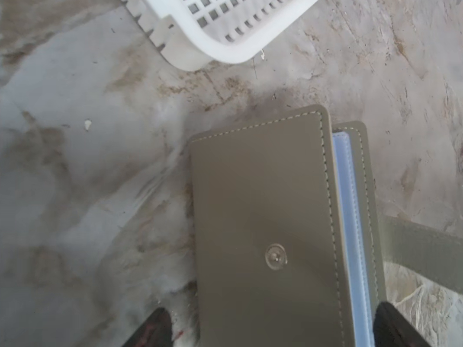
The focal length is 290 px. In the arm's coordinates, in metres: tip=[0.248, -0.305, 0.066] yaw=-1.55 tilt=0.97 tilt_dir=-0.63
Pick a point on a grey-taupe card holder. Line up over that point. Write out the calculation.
Grey-taupe card holder: pixel (267, 244)
Going straight down, the gripper lands at: (237, 309)
Error right in the image ≈ 0.002 m
Error up in the image ≈ 0.022 m
Image right, in the arm's axes = (cos(yaw), sin(yaw)) = (cos(-1.55), sin(-1.55)) = (0.021, -1.000)
Image up, in the arm's axes = (-sin(yaw), cos(yaw)) = (1.000, 0.021)
Move = error right * image right + error up * image up = 0.002 * (0.021, -1.000) + 0.022 * (1.000, 0.021) = (0.022, -0.002) m
New position = tip + move = (0.248, -0.305) + (0.022, -0.002) = (0.270, -0.307) m
Length of the move = sqrt(0.022^2 + (-0.002)^2) = 0.022 m
Lined up before moving (within 0.02 m)? 0.022 >= 0.02, so no
